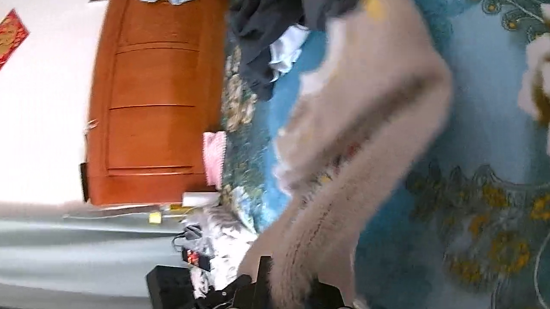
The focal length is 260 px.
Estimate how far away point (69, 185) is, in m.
0.944
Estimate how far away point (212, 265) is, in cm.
84.3
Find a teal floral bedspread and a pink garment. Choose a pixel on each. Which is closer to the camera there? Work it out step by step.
Teal floral bedspread: at (499, 244), depth ≈ 16.3 cm
Pink garment: at (213, 141), depth ≈ 102.9 cm
Comparison: 16.3 < 102.9
Answer: teal floral bedspread
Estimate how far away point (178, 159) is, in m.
1.054
